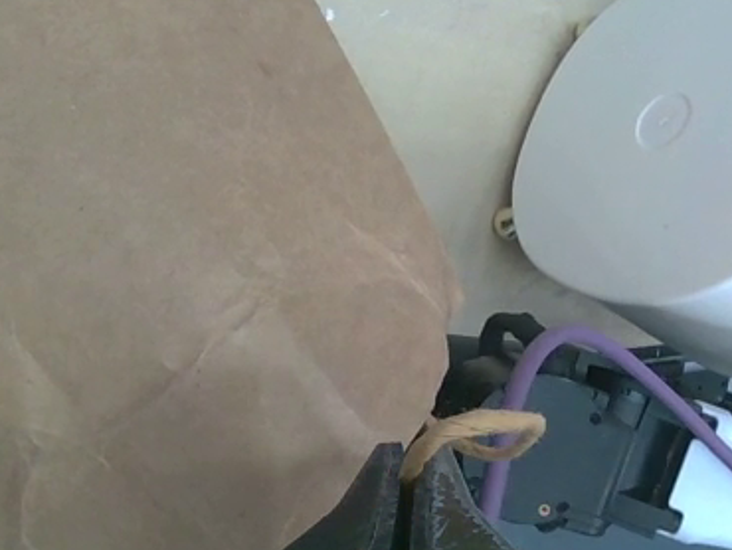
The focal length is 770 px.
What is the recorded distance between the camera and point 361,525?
0.318ft

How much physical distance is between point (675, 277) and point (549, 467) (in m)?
0.17

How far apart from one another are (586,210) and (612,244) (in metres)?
0.04

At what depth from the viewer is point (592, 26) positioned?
52.5cm

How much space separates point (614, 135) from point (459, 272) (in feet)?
0.50

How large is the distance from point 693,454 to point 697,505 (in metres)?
0.02

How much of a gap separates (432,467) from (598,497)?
0.19m

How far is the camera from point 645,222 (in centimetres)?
42.7

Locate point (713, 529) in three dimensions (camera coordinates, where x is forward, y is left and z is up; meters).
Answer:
(0.321, -0.155, -0.113)

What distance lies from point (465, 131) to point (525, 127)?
54 mm

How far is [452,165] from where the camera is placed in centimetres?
53.9

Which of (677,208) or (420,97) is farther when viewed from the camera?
(420,97)

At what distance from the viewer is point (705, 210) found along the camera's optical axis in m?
0.40

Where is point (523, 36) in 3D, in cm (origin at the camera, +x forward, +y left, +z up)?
(54.6, -11.2, 16.8)

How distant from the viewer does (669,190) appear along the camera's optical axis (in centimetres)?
42.0

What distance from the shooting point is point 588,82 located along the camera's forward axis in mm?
507

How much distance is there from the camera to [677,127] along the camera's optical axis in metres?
0.43

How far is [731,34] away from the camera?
0.42 metres

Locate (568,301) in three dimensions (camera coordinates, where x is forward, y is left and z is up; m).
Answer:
(0.626, -0.168, -0.022)
